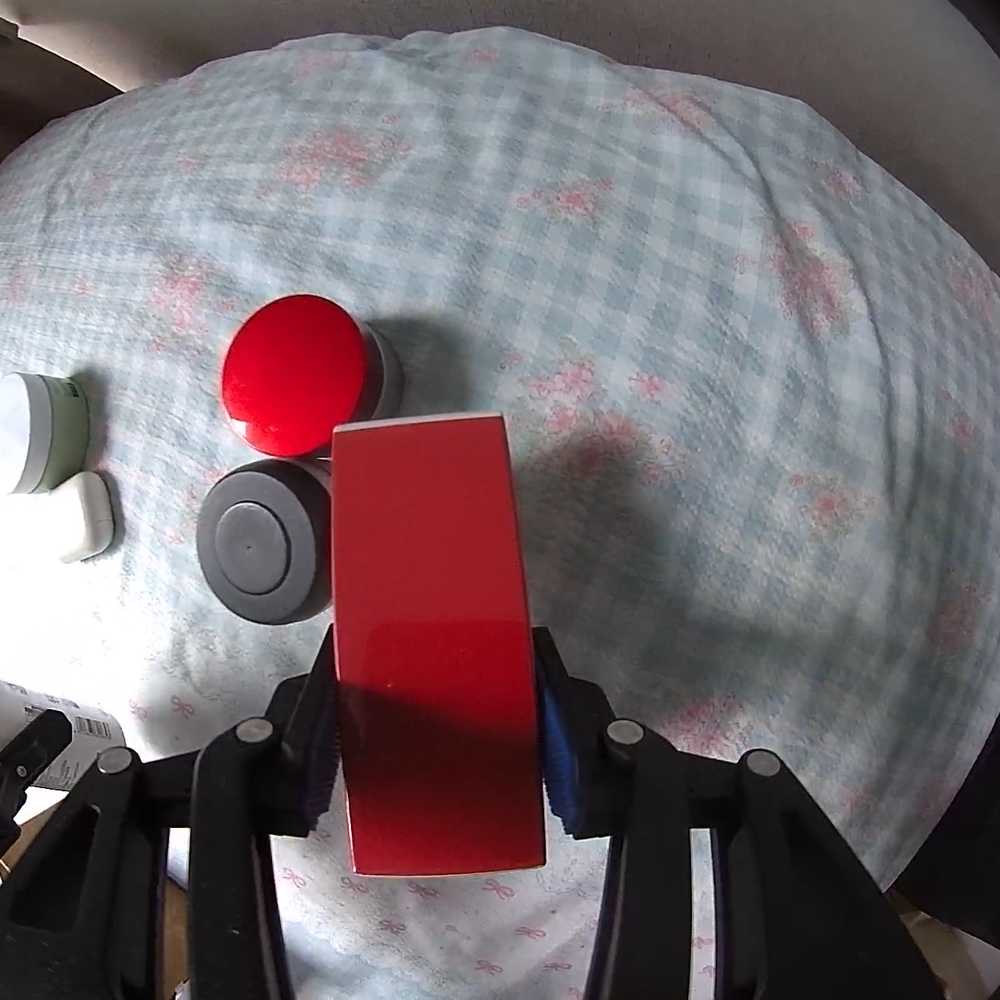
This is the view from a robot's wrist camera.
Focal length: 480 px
[request] Check whether the glossy red box measures more than 16 millimetres from side to side. True or false?
[reply] true
